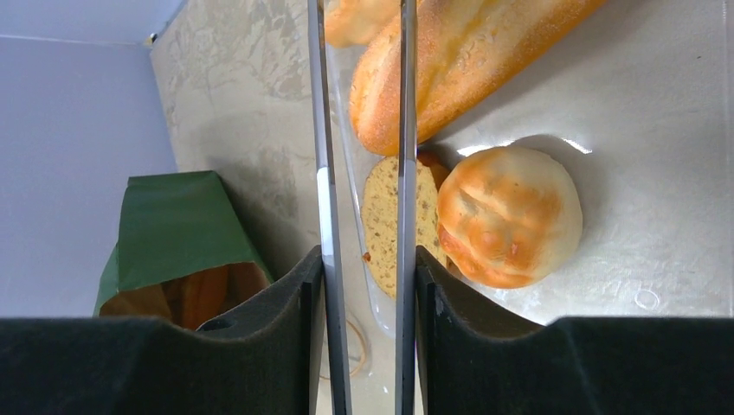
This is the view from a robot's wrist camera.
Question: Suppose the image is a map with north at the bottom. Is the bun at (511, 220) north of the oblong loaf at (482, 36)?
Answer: yes

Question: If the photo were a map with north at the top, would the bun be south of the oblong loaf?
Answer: yes

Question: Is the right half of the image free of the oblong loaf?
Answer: no

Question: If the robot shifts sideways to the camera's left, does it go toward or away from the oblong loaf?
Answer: away from

